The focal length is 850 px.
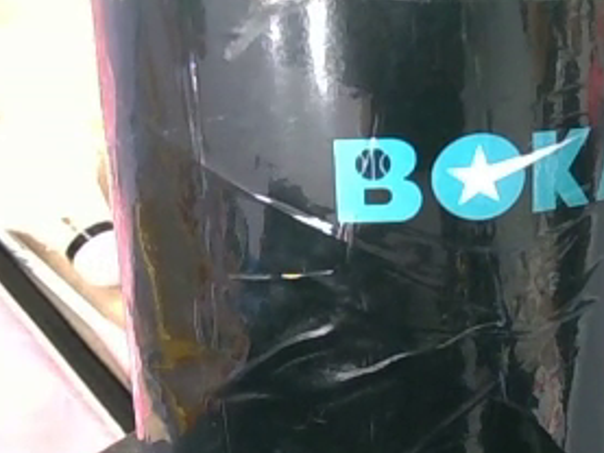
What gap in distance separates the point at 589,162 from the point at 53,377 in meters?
0.328

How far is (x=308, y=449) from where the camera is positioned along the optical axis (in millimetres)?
85

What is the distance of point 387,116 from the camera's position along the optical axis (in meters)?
0.078

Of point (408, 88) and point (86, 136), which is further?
point (86, 136)

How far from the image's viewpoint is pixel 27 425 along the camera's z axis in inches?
14.47

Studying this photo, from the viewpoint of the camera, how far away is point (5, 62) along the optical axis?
50.6 centimetres

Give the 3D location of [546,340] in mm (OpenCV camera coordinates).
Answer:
(25, 12, 84)

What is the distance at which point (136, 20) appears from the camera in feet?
0.286

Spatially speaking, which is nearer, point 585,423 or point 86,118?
point 585,423

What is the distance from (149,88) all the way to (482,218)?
1.37 inches

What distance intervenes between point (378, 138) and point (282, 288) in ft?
0.056

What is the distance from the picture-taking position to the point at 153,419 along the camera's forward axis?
0.099 m

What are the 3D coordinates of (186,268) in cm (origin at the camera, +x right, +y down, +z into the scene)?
(-1.1, 0.4, 8.8)

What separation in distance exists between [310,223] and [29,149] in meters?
0.412

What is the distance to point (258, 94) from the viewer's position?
80 millimetres

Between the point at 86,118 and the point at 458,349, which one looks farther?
the point at 86,118

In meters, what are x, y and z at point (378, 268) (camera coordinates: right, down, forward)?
(0.007, 0.004, 0.080)

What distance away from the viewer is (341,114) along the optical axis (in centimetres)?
7.8

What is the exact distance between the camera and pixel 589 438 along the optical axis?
0.297 feet
